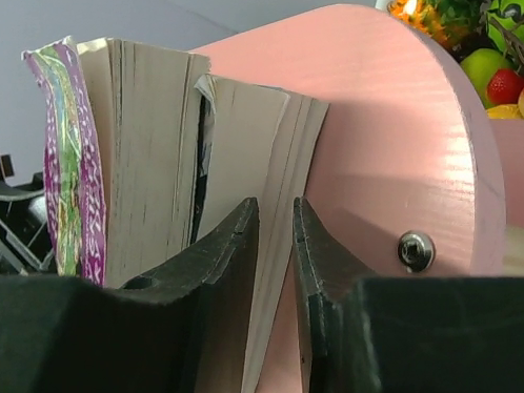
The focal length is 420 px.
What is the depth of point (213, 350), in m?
0.065
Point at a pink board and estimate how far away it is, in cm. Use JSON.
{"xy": [405, 159], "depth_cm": 13.2}
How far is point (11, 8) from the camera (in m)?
0.625
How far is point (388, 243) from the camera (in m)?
0.130
